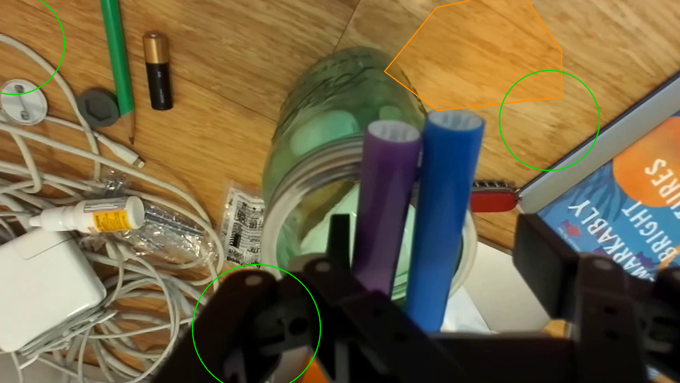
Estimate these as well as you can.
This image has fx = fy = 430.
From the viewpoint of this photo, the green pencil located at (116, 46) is 28.4cm away.
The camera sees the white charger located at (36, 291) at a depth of 32.4cm.
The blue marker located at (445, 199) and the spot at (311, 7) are 19.4cm apart.
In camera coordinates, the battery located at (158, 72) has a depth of 28.5cm.
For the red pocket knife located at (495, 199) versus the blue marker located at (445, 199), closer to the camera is the blue marker.
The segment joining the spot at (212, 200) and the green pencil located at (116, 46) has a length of 12.8cm.
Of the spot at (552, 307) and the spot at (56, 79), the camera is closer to the spot at (552, 307).
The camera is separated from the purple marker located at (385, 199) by 13.3cm.
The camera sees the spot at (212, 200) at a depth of 34.9cm.
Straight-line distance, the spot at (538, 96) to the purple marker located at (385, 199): 23.1cm.
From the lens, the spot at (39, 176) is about 30.8cm away.
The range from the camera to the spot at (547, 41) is 28.9cm.
